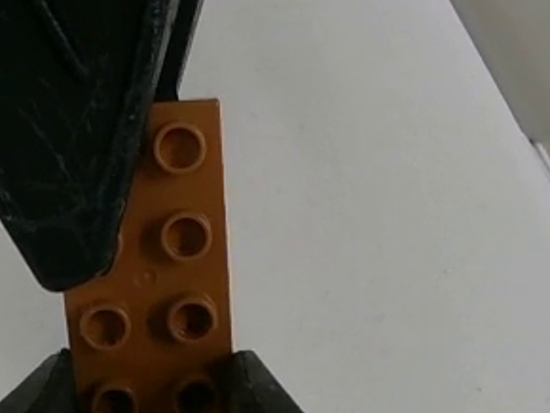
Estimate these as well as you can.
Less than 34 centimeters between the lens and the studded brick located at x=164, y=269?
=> yes
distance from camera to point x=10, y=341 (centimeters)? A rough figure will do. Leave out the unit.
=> 33
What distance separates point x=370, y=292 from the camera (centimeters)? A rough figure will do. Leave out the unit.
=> 45
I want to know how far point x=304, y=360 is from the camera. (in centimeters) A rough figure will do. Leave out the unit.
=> 41
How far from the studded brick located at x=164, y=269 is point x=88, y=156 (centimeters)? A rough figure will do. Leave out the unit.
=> 3
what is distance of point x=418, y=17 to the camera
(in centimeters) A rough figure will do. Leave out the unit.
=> 59
